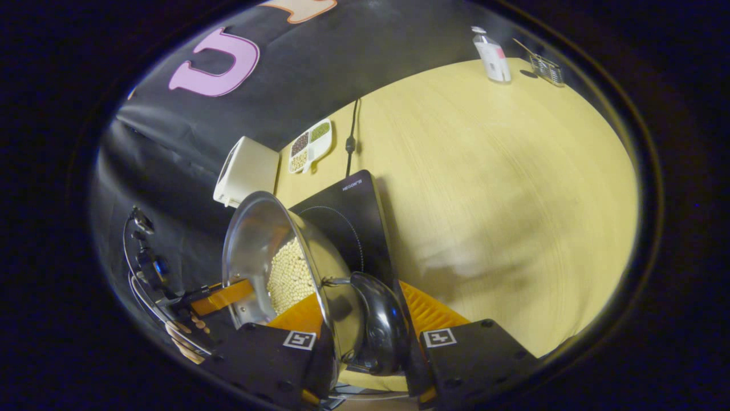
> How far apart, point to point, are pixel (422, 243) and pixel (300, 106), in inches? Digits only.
20.9
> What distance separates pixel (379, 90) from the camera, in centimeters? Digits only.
42.6
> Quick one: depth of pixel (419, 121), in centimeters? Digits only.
31.3
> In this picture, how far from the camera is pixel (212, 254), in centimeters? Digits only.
54.4
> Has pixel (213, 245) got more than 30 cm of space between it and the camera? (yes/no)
Yes
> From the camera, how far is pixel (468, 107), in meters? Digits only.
0.261
